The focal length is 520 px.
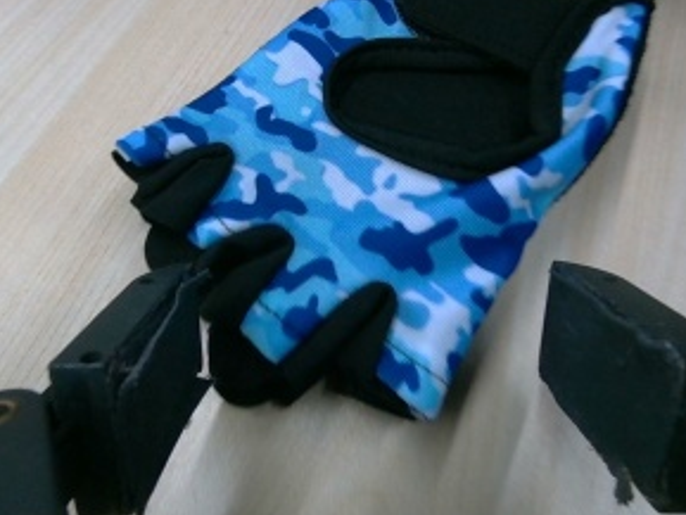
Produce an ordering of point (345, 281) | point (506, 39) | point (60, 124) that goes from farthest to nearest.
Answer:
point (60, 124), point (506, 39), point (345, 281)

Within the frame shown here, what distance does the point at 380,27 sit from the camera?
13.0 cm

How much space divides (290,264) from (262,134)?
0.033m

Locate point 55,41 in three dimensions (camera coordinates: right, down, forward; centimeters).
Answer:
(-9.7, -7.3, 17.0)

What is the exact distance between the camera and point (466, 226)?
9.7 cm

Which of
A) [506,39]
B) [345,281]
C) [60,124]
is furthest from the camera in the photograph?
[60,124]

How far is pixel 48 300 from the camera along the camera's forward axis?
5.05 inches

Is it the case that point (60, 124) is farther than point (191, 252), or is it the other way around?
point (60, 124)

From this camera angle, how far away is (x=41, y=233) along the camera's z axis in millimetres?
137

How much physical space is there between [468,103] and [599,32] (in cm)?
3.1

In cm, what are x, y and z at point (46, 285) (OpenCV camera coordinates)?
(-7.6, 0.7, 13.0)

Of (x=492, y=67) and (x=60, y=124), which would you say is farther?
(x=60, y=124)

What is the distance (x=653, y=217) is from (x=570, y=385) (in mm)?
66

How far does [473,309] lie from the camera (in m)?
0.097

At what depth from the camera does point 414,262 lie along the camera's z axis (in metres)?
0.098

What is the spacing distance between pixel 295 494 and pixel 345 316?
0.040 meters

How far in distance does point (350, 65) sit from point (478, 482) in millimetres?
98

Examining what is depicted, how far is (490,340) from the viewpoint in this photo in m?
0.118

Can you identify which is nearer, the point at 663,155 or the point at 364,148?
the point at 364,148

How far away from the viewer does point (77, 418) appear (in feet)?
0.206

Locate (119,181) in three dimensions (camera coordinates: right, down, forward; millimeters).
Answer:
(-63, -21, 143)

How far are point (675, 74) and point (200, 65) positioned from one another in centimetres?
14.1

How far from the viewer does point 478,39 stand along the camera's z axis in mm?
122
